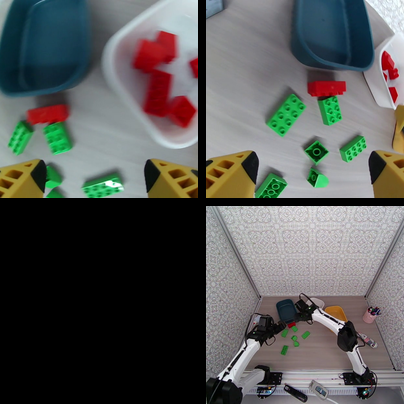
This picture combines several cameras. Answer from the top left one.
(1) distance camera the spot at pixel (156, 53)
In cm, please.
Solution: 13.6 cm
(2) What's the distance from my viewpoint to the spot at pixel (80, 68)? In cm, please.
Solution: 14.9 cm
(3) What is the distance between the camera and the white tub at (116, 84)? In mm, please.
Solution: 143 mm
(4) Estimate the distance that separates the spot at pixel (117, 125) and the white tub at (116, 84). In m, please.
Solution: 0.084 m
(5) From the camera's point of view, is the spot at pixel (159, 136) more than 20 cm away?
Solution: no
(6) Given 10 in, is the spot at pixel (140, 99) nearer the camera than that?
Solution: yes
